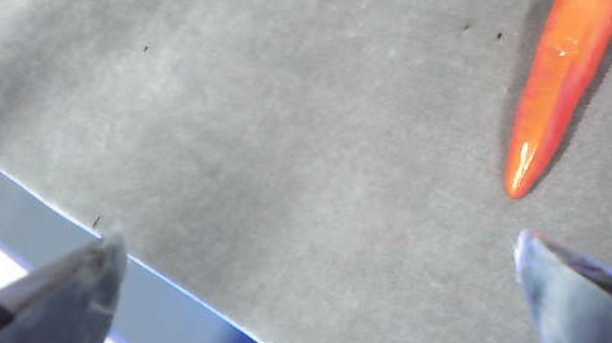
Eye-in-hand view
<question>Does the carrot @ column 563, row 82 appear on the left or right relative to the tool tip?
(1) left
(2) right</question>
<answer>(2)</answer>
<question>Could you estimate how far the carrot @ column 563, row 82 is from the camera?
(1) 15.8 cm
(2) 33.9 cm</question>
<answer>(2)</answer>
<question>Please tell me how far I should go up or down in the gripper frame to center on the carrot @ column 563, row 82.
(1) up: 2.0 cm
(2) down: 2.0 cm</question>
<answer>(2)</answer>
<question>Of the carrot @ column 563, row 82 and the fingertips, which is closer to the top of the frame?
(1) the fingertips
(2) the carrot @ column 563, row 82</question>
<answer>(2)</answer>
